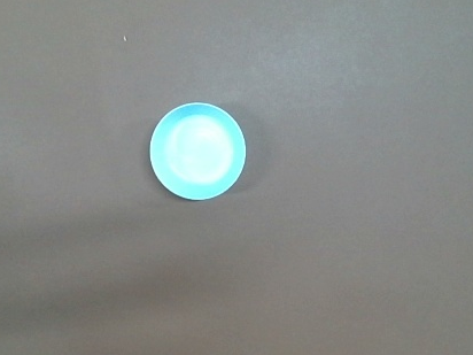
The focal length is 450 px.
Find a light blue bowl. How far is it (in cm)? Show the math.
Location: (199, 144)
Edge pixels: (197, 102), (197, 199)
Span in pixels = 199 − 102 = 97 px
True span ≈ 12.2 cm
Depth = focal length × true span / span in pixels = 450 × 12.2 / 97 = 56.6 cm
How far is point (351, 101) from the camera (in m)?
0.577
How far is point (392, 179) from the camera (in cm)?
59.6
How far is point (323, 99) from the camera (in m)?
0.577
